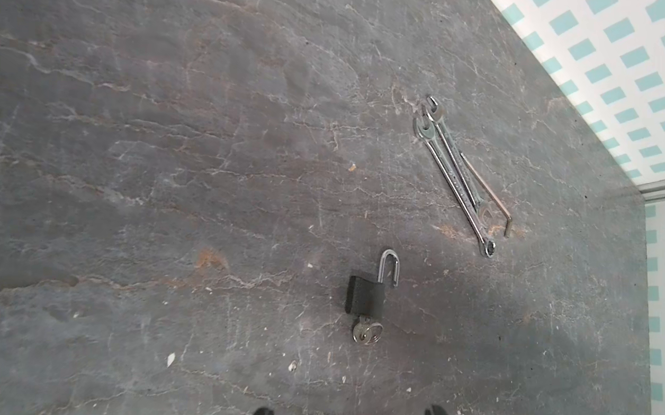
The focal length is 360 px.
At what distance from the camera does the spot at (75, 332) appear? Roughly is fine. Roughly 0.19 m
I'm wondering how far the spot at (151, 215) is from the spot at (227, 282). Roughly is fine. Roughly 0.06 m
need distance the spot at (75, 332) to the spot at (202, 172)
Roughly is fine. Roughly 0.11 m
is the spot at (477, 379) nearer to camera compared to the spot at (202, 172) No
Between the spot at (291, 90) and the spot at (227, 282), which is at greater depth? The spot at (291, 90)
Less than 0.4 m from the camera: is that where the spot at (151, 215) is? Yes
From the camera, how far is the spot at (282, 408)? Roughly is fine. Roughly 0.24 m
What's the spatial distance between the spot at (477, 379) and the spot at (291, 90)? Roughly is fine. Roughly 0.32 m
